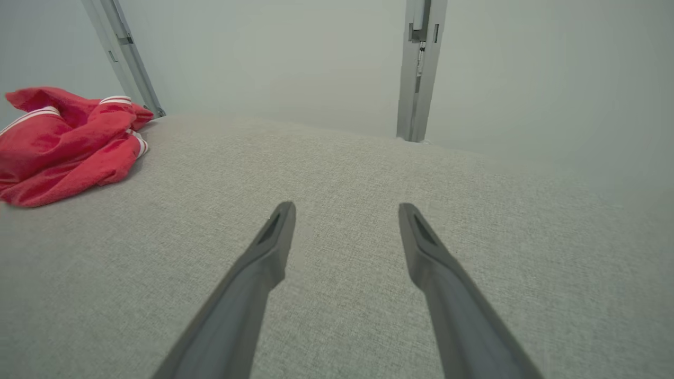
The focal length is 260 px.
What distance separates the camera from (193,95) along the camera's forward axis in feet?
3.03

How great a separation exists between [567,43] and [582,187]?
34.7 centimetres

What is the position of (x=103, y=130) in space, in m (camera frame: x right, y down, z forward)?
(-0.314, -0.079, 0.343)

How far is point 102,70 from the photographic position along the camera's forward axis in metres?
0.81

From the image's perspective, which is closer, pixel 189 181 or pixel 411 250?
pixel 411 250

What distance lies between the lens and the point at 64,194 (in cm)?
30.6

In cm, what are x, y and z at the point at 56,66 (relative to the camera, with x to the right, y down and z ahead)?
(-80.6, -35.4, 70.9)

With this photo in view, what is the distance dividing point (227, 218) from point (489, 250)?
9.45 inches

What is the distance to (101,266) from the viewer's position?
8.99 inches

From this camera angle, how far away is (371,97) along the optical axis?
0.67 m

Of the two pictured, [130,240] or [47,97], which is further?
[47,97]

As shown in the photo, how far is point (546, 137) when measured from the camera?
55.5cm

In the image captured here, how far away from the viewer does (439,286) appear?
72 millimetres

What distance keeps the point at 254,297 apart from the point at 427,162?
304 millimetres

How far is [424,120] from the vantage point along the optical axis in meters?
0.65

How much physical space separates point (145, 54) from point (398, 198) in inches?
43.03

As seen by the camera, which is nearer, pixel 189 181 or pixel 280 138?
pixel 189 181

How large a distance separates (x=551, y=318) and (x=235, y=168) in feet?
1.12

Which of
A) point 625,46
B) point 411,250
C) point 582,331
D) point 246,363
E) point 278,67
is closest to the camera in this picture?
point 246,363

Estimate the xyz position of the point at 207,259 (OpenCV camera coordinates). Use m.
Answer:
(-0.110, 0.060, 0.223)

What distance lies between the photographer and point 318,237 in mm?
234

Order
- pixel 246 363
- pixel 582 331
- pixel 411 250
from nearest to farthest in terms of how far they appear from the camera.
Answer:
pixel 246 363
pixel 411 250
pixel 582 331

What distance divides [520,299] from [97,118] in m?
0.52
